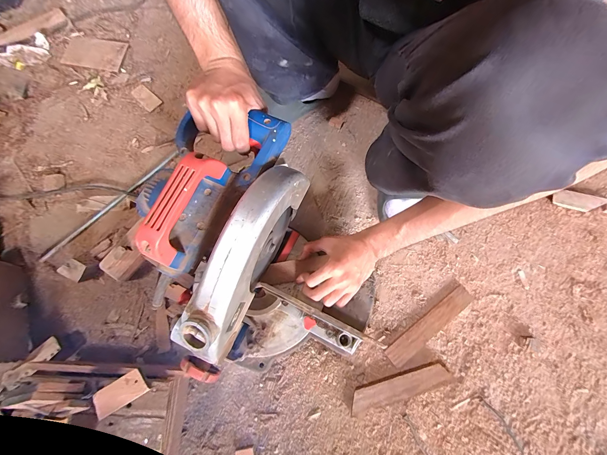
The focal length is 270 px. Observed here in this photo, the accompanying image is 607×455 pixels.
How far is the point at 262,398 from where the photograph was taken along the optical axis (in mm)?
451

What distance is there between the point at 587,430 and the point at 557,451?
6.5 centimetres

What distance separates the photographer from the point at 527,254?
0.54m

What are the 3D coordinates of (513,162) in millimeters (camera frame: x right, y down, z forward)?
(121, -37, 158)

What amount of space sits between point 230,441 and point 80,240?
0.46m

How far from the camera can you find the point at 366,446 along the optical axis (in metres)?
0.43

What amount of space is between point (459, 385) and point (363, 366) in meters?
0.16

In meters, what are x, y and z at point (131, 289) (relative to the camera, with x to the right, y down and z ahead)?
(-0.316, 0.114, 0.504)

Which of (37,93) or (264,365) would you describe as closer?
(264,365)

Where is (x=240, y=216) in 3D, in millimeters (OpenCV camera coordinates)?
(-66, -11, 287)

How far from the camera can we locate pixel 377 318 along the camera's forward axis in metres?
0.49

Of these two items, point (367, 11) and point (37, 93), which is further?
point (37, 93)

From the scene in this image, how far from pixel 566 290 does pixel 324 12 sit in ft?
2.10

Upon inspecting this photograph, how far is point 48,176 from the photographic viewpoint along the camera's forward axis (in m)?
0.57

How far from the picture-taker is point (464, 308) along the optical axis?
498mm

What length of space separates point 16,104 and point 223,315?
2.514 ft

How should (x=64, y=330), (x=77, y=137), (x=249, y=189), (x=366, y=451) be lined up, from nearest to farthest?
(x=249, y=189) < (x=366, y=451) < (x=64, y=330) < (x=77, y=137)

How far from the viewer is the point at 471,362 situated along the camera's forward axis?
47.3 centimetres

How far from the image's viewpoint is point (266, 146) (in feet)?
1.12

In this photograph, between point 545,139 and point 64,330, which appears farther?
point 64,330

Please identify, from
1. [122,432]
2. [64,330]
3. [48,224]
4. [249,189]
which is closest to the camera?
[249,189]

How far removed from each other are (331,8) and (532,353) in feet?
2.09

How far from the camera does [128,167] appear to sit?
1.920 ft
